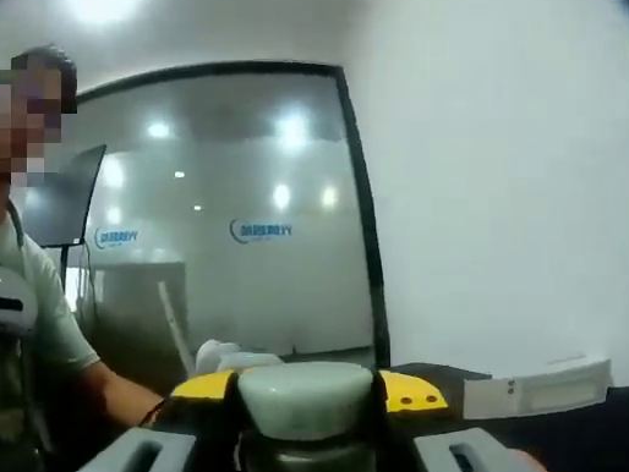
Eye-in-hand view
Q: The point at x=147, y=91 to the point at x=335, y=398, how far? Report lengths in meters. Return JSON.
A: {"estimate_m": 1.709}
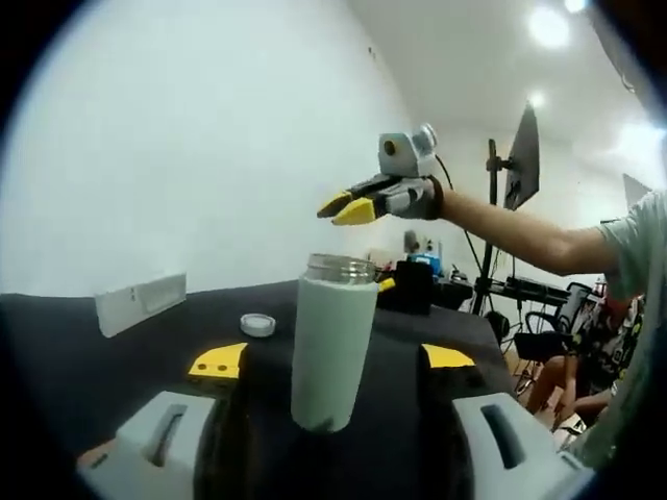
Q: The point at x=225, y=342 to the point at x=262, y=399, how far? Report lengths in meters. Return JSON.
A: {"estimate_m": 0.135}
